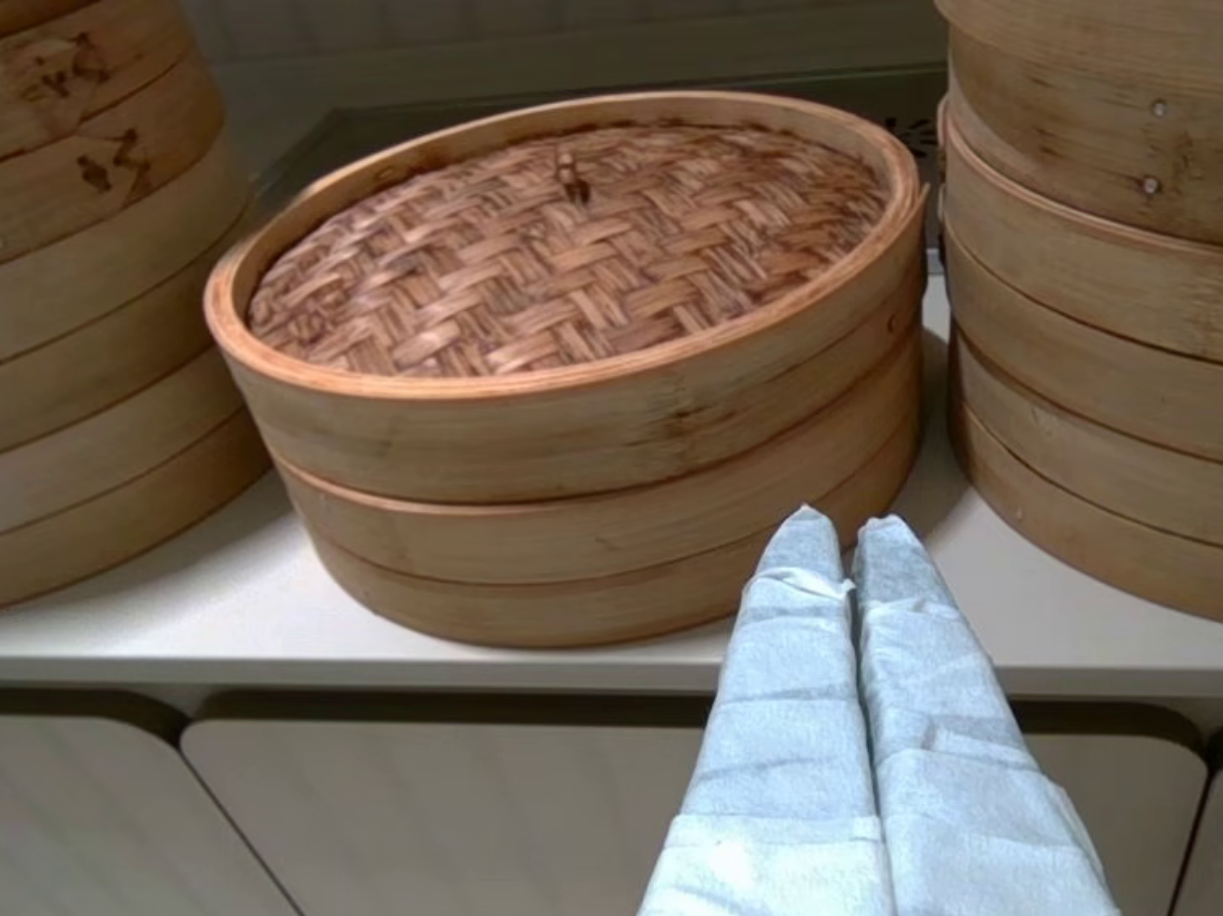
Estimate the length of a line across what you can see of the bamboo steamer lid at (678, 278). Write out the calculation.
Actual size ≈ 23.8 cm
Opposite edges: (234, 367), (921, 230)
Size in the image = √((921 - 234)² + (367 - 230)²) = 701 px
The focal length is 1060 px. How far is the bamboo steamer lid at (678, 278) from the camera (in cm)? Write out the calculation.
Distance = focal length · actual size / size in the image = 1060 · 23.8 / 701 = 36.0 cm
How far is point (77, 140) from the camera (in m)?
0.387
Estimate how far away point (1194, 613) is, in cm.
35.9
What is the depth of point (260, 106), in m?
0.907
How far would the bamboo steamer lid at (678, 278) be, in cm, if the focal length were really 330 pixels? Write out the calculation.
Distance = focal length · actual size / size in the image = 330 · 23.8 / 701 = 11.2 cm
